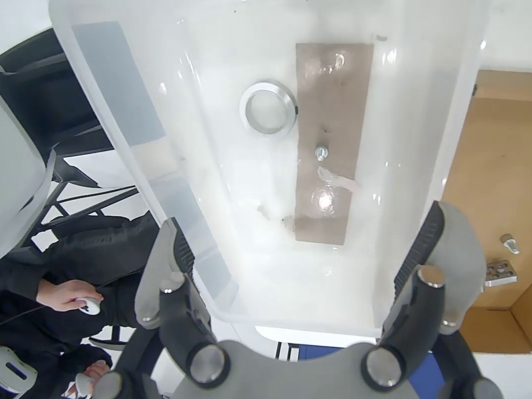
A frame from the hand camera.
Looking at this picture, how long is the brown strip at [333, 102]? Give it in meters. Approx. 0.214 metres
How much jaw opening does the brown strip at [333, 102] require? Give it in meters. Approx. 0.058 metres
How long would a straight line from the brown strip at [333, 102] to the small bolt at [322, 152] be? Give it in meters. Approx. 0.046 metres
Out of the brown strip at [333, 102] and the small metal block at [499, 270], which one is the farther away? The small metal block
